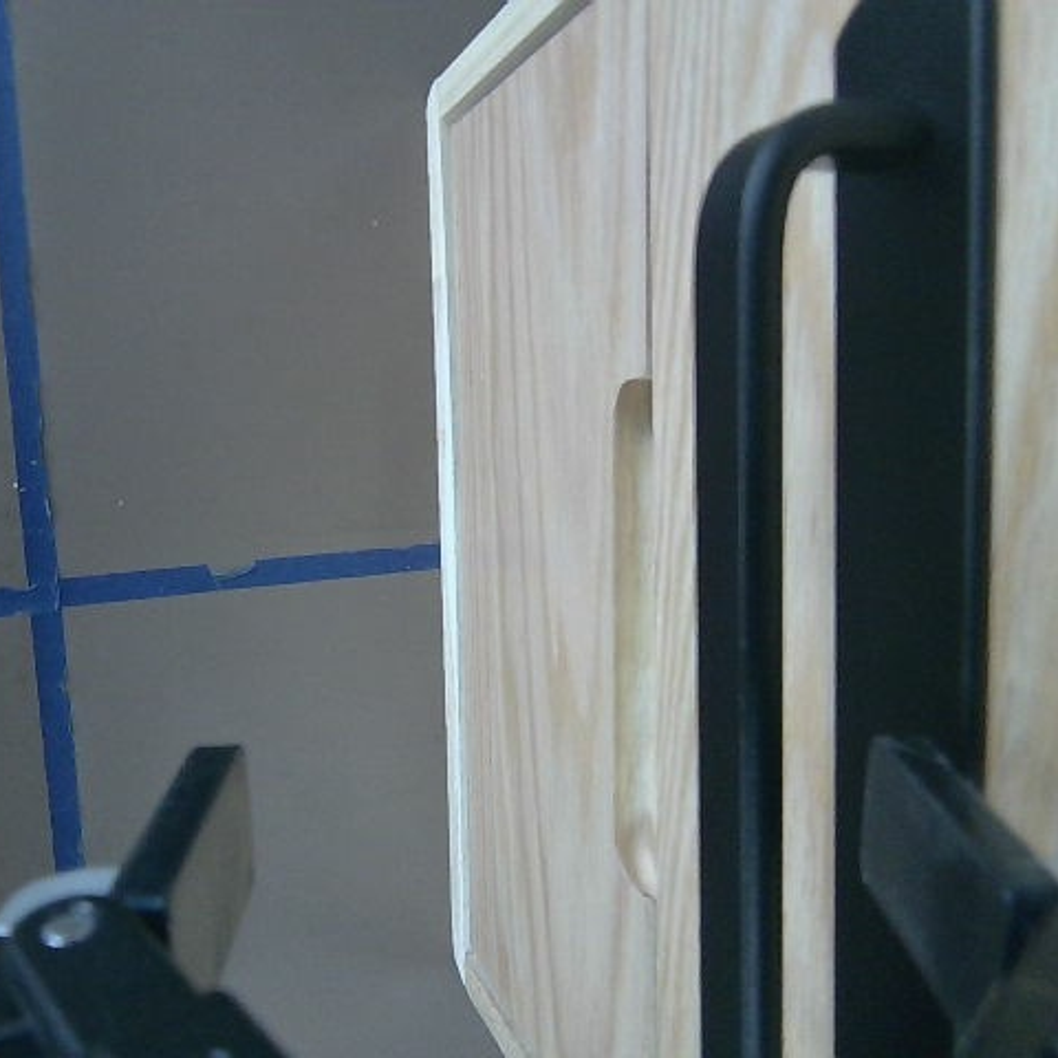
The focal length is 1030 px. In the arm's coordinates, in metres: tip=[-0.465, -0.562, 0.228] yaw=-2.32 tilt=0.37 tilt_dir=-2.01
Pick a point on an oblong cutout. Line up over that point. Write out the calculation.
Oblong cutout: at (633, 640)
Going straight down, the gripper lands at: (314, 581)
Gap right in the image ≈ 0.054 m
Gap up in the image ≈ 0.002 m
Image right, in the arm's axes = (cos(yaw), sin(yaw)) = (cos(-2.32), sin(-2.32)) = (-0.681, -0.732)
Image up, in the arm's axes = (-sin(yaw), cos(yaw)) = (0.732, -0.681)
Move = gap right · image right + gap up · image up = 0.054 · (-0.681, -0.732) + 0.002 · (0.732, -0.681) = (-0.035, -0.041) m
Target = tip + move = (-0.465, -0.562) + (-0.035, -0.041) = (-0.500, -0.603) m
Distance to move = √((-0.035)² + (-0.041)²) = 0.054 m
Lined up before moving (within 0.02 m)? 0.054 ≥ 0.02, so no
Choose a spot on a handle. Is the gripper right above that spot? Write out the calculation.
Handle: at (739, 662)
Going straight down, the gripper lands at: (314, 581)
Gap right in the image ≈ 0.016 m
Gap up in the image ≈ 0.023 m (measured in the arm's xy plane; from this camera angle, the point appears below the landing spot)
Image right, in the arm's axes = (cos(yaw), sin(yaw)) = (cos(-2.32), sin(-2.32)) = (-0.681, -0.732)
Image up, in the arm's axes = (-sin(yaw), cos(yaw)) = (0.732, -0.681)
Move = gap right · image right + gap up · image up = 0.016 · (-0.681, -0.732) + 0.023 · (0.732, -0.681) = (0.006, -0.027) m
Target = tip + move = (-0.465, -0.562) + (0.006, -0.027) = (-0.459, -0.589) m
Distance to move = √(0.006² + (-0.027)²) = 0.028 m
Lined up (within 0.02 m)? 0.028 ≥ 0.02, so no
